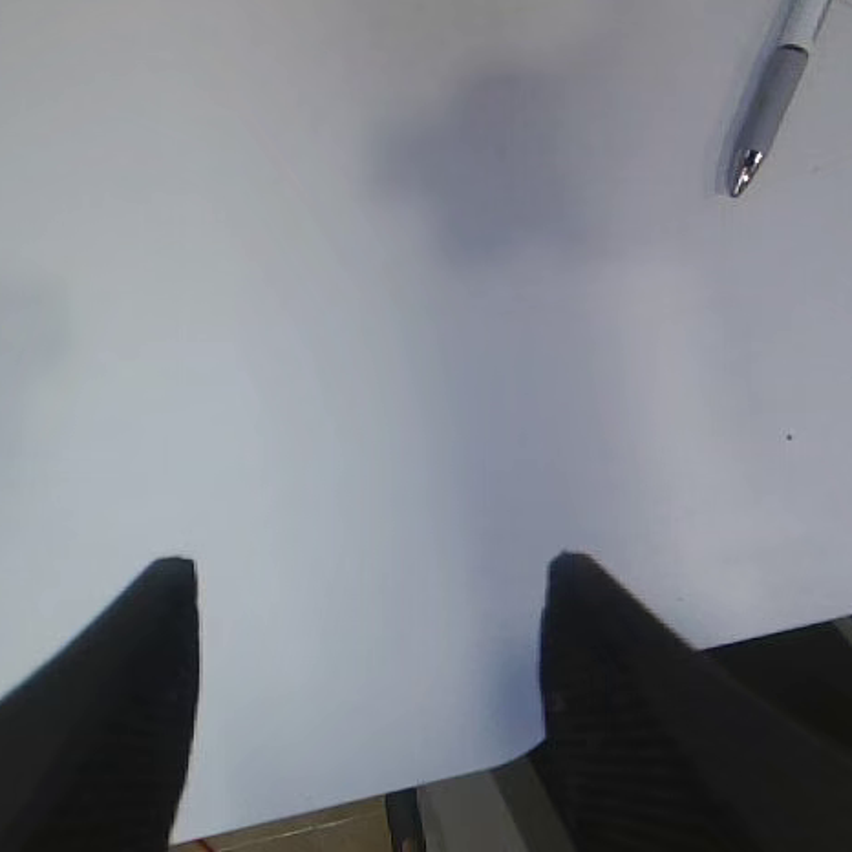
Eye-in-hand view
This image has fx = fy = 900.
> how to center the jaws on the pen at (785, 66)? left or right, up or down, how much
right by 14.9cm and up by 6.2cm
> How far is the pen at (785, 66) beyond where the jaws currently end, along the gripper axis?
24.1cm
